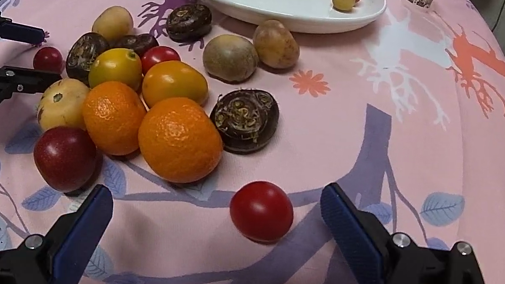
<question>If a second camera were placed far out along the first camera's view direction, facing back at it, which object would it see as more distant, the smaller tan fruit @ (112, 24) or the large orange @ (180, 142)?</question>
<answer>The large orange</answer>
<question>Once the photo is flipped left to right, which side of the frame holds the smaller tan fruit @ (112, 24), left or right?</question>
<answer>Right</answer>
